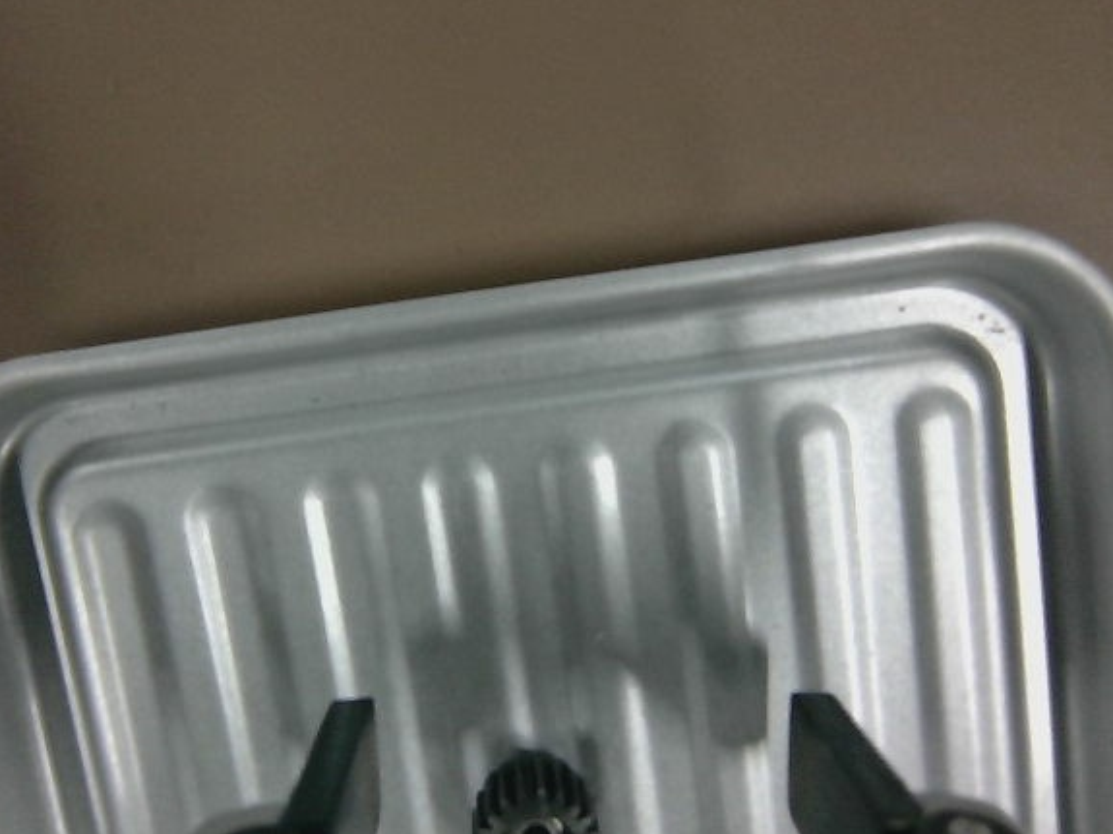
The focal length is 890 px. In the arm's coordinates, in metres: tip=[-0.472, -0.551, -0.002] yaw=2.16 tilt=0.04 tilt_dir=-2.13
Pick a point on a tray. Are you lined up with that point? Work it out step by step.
Tray: at (511, 389)
Going straight down, the gripper lands at: (581, 740)
Error right in the image ≈ -0.011 m
Error up in the image ≈ 0.063 m
Image right, in the arm's axes = (cos(yaw), sin(yaw)) = (cos(2.16), sin(2.16)) = (-0.556, 0.831)
Image up, in the arm's axes = (-sin(yaw), cos(yaw)) = (-0.831, -0.556)
Move = error right × image right + error up × image up = -0.011 × (-0.556, 0.831) + 0.063 × (-0.831, -0.556) = (-0.046, -0.044) m
New position = tip + move = (-0.472, -0.551) + (-0.046, -0.044) = (-0.518, -0.595) m
Distance to move = √((-0.046)² + (-0.044)²) = 0.064 m
Lined up (within 0.02 m)? 0.064 ≥ 0.02, so no
